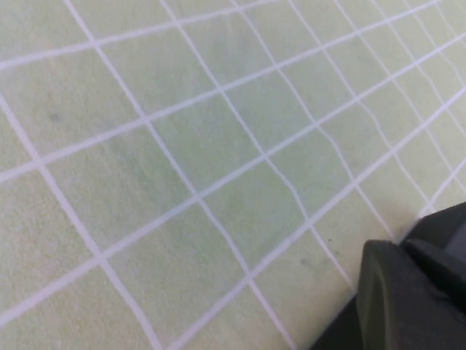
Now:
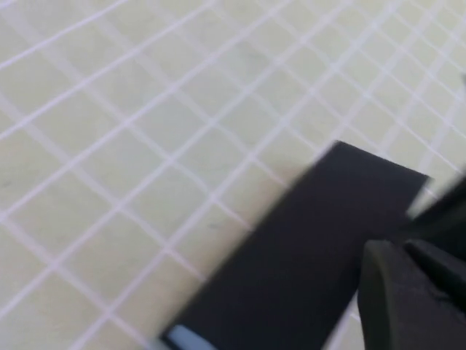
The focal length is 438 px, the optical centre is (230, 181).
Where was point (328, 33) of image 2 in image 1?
[438, 66]
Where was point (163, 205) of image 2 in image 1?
[250, 216]
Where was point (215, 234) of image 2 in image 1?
[307, 275]
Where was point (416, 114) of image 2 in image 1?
out of view
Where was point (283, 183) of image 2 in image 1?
[387, 228]
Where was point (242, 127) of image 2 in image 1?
[349, 142]
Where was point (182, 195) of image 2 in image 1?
[274, 209]
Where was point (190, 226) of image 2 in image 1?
[278, 255]
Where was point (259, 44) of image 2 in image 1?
[372, 50]
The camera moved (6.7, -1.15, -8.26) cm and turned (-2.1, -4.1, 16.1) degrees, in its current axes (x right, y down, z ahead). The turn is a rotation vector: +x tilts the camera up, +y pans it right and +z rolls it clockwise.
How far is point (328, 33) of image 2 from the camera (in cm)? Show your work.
Match in image 1: (438, 66)
Lens distortion: small
Corrected for the turn = (438, 66) rotated by (2.1, 4.1, -16.1) degrees = (435, -16)
Shift in x = 435 - 328 = 107 px
Pixels from centre = 435 - 230 = 205 px
Depth = (focal length × move right - pixels from centre × move ahead) / shift = (438 × 6.7 - 205 × (-8.26)) / 107 = (2934.6 - (-1693.3)) / 107 = 4627.9 / 107 = 43.3 cm
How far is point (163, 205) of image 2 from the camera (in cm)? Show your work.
Match in image 1: (250, 216)
Lens distortion: small
Corrected for the turn = (250, 216) rotated by (2.1, 4.1, -16.1) degrees = (288, 189)
Shift in x = 288 - 163 = 125 px
Pixels from centre = 288 - 230 = 58 px
Depth = (focal length × move right - pixels from centre × move ahead) / shift = (438 × 6.7 - 58 × (-8.26)) / 125 = (2934.6 - (-479.08)) / 125 = 3413.68 / 125 = 27.3 cm
